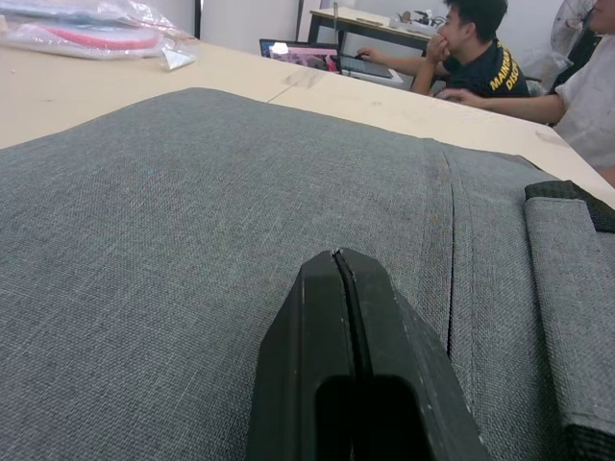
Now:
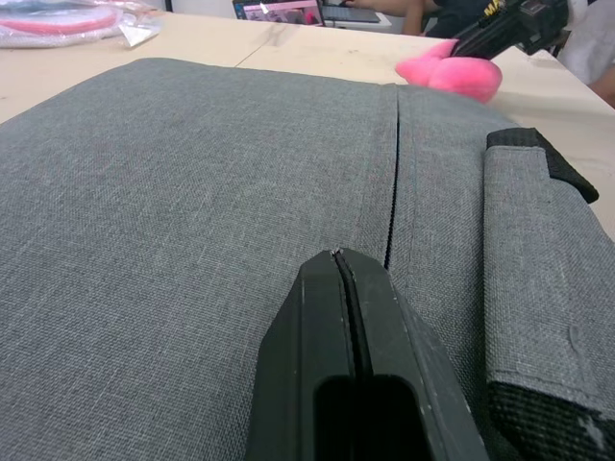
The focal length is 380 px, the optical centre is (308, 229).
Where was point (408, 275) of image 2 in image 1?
[473, 304]
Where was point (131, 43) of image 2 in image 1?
[170, 66]
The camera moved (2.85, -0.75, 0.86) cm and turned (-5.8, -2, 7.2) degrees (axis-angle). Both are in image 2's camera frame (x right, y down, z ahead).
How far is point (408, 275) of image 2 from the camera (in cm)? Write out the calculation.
Match in image 1: (473, 304)
Lens distortion: small
Corrected for the turn = (473, 304) rotated by (5.8, 2, -7.2) degrees = (493, 244)
Disparity in x = 493 − 408 = 85 px
Pixels from centre = 493 − 308 = 185 px
Depth = (focal length × move right − pixels from centre × move ahead) / disparity = (380 × 2.85 − 185 × 0.86) / 85 = (1083 − 159.1) / 85 = 923.9 / 85 = 10.9 cm
